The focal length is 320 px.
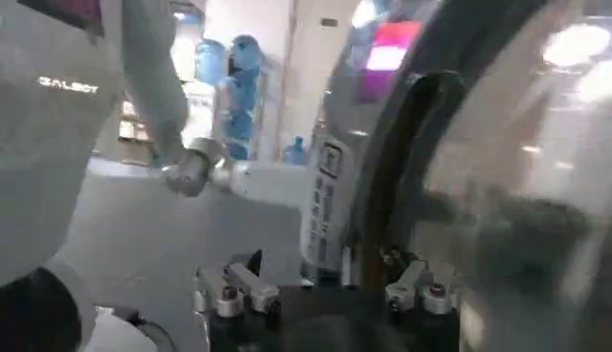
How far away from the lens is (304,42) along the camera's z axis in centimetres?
310.7

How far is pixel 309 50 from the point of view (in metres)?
3.124

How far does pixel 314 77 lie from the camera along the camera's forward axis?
3.160 m
